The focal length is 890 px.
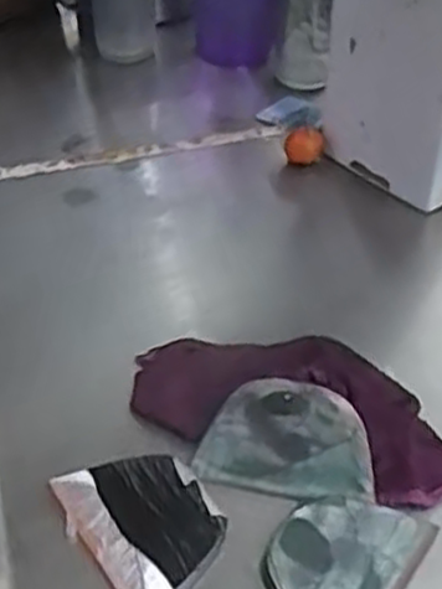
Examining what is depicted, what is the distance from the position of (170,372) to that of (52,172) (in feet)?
0.750

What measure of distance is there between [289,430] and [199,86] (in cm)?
38.3

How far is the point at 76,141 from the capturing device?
66.5 cm

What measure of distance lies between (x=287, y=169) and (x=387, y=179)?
2.94 inches

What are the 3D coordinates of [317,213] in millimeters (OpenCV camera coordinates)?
(69, -58, 639)

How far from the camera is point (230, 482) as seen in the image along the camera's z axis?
0.446 meters

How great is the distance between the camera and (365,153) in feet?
2.094

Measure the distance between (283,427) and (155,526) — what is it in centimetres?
7.9

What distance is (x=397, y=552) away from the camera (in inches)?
16.39

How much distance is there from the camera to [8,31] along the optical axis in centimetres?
79.7

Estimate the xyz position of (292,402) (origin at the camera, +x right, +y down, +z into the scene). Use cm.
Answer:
(3.5, 5.3, 45.1)

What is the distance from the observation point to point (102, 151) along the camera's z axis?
0.658m

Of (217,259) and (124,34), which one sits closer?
(217,259)

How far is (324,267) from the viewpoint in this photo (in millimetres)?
608

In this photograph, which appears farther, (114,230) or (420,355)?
(114,230)

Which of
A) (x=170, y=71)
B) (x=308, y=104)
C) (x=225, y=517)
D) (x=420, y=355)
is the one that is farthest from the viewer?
(x=170, y=71)

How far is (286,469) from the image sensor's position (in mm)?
445

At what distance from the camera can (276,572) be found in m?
0.403

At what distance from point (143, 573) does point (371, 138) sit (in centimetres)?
35.1

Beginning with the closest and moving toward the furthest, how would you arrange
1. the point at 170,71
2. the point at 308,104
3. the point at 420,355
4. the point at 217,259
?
the point at 420,355 < the point at 217,259 < the point at 308,104 < the point at 170,71

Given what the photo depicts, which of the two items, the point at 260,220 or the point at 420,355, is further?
the point at 260,220

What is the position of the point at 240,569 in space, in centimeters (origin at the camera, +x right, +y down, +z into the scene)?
(0.8, 12.1, 40.9)

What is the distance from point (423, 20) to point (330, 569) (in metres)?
0.325
